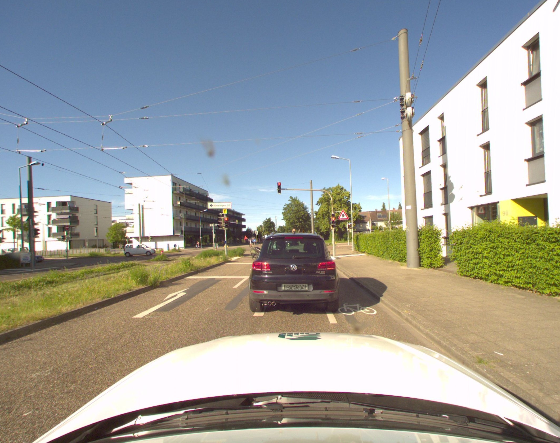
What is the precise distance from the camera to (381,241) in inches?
596

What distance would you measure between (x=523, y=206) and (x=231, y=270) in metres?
12.8

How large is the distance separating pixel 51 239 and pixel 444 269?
260 ft

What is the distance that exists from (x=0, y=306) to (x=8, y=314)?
1.51 m

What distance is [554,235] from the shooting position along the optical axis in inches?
191

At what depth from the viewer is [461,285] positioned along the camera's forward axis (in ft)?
21.0

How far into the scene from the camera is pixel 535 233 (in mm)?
5290

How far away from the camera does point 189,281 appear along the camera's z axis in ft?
30.6

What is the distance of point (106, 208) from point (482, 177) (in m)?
83.4

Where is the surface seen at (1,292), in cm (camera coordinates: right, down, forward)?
(-910, 230, 893)

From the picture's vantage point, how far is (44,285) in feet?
33.4

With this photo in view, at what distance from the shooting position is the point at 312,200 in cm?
5175

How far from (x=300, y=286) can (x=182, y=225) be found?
205 ft

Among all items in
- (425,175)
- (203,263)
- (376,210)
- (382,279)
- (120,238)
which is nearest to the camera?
(382,279)

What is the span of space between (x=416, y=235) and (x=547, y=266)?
5.29 meters

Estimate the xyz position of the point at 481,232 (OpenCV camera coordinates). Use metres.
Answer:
(5.55, 0.29, 6.69)

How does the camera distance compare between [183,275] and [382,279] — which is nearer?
[382,279]

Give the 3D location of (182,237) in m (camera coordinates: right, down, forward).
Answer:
(-22.03, 3.75, 59.96)

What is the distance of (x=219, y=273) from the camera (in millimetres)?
11498

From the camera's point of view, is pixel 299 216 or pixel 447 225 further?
pixel 299 216

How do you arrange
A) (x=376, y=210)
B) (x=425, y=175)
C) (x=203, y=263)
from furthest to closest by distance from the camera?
(x=376, y=210) → (x=425, y=175) → (x=203, y=263)

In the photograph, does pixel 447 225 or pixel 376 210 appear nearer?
pixel 447 225

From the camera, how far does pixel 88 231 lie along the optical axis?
219 feet
